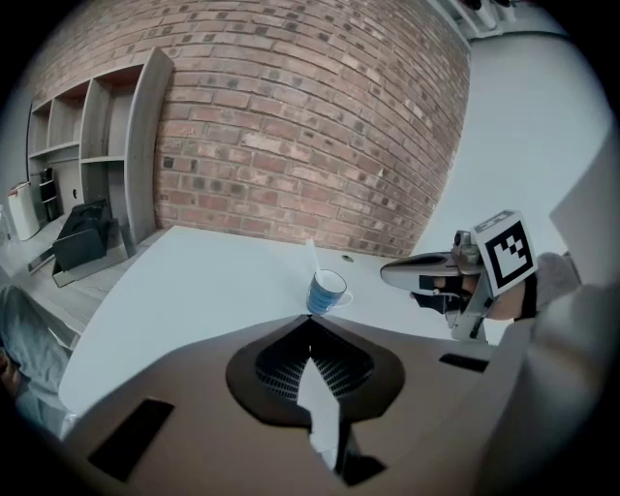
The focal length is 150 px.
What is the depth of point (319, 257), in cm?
57.6
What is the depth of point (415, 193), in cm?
63.5
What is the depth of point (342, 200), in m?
0.563
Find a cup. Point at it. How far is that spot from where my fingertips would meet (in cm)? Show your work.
Where the fingertips would meet: at (319, 313), depth ≈ 11.0 cm
Cup: at (325, 294), depth ≈ 28.0 cm
Forward = object depth − fingertip depth = 28.0 − 11.0 = 17.0 cm
Right of the fingertips ≈ 2.5 cm
Down from the fingertips ≈ 4.0 cm
Distance = √(forward² + right² + down²) = √(17.0² + 2.5² + 4.0²) = 17.6 cm
